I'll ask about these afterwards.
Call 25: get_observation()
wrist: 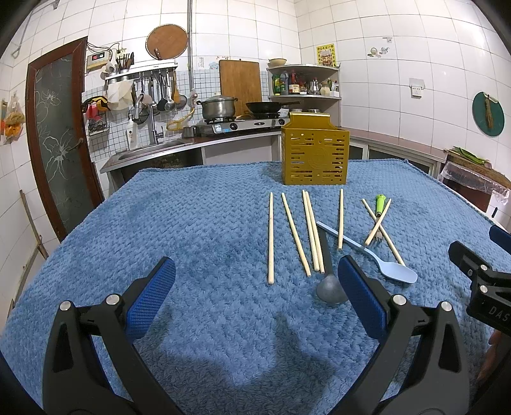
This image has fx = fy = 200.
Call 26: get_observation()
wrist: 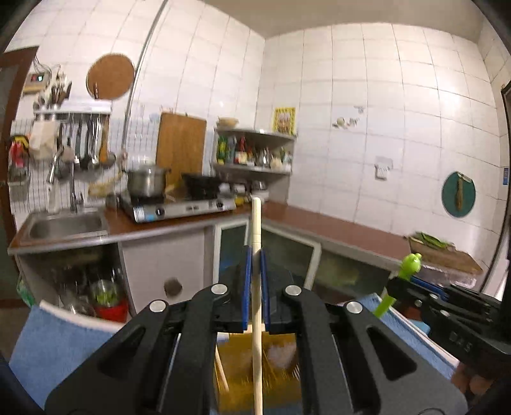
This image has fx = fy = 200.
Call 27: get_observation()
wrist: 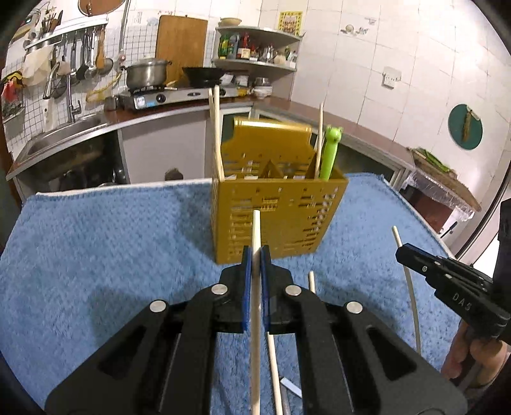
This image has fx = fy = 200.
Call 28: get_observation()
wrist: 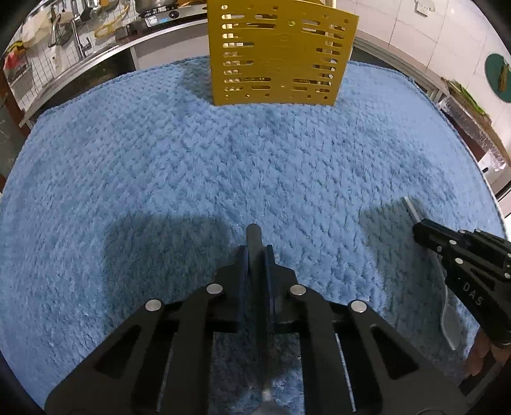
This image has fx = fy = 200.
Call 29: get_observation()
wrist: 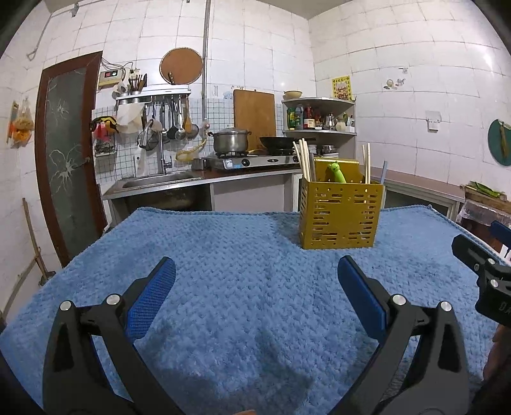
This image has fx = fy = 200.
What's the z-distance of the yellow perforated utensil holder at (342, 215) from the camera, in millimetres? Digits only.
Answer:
332
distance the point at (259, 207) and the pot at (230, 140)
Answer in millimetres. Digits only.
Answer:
490
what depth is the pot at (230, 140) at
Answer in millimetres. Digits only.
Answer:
1258
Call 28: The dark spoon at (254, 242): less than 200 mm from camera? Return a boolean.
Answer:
True
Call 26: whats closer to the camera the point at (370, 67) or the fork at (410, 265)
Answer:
fork at (410, 265)
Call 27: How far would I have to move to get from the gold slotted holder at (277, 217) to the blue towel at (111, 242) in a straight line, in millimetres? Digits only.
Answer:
242
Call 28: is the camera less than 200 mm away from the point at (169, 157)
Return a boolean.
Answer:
True
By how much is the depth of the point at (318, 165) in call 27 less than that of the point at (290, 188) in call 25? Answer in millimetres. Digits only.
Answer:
162
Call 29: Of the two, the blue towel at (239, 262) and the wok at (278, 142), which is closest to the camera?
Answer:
blue towel
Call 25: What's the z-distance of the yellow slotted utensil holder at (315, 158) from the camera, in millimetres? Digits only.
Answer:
414
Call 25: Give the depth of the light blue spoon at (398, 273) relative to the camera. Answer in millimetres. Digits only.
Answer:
180
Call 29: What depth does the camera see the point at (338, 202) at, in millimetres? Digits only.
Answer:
327
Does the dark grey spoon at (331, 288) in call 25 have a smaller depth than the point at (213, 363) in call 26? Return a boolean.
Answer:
False
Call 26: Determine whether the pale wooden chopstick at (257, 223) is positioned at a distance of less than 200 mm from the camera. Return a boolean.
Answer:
True
